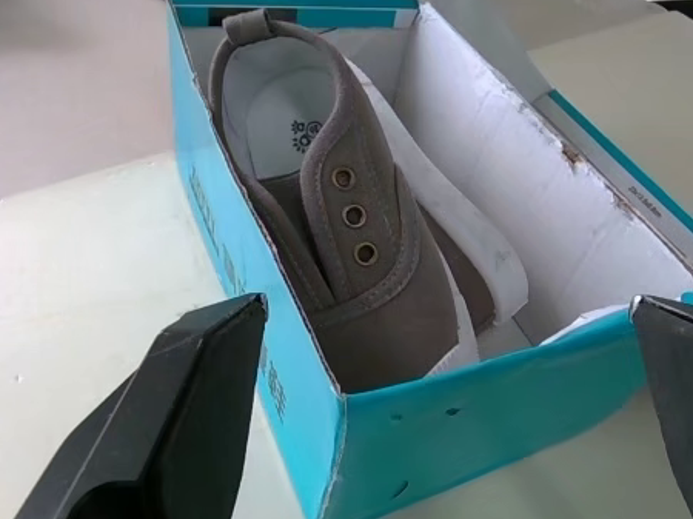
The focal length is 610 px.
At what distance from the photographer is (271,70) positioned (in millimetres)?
241

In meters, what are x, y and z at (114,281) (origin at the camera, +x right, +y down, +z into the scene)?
(-0.096, 0.009, 0.261)

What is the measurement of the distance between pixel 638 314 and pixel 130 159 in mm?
277

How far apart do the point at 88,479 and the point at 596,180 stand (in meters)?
0.190

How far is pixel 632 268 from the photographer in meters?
0.194

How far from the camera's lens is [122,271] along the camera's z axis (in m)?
0.265

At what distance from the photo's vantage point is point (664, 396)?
0.090 m

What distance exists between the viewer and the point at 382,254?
205mm

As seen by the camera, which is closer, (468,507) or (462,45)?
(468,507)

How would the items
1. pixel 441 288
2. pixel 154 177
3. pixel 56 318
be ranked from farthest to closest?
pixel 154 177
pixel 56 318
pixel 441 288

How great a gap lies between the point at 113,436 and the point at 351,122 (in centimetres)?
15.9

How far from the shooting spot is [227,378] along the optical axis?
0.083 m

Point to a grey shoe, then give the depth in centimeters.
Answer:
(342, 231), 20.5 centimeters

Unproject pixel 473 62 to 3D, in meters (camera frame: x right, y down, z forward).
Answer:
(0.055, -0.085, 0.260)

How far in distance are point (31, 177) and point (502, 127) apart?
0.731 feet

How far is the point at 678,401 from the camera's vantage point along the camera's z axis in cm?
8.4

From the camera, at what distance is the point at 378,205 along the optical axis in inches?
8.13

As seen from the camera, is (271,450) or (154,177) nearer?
(271,450)
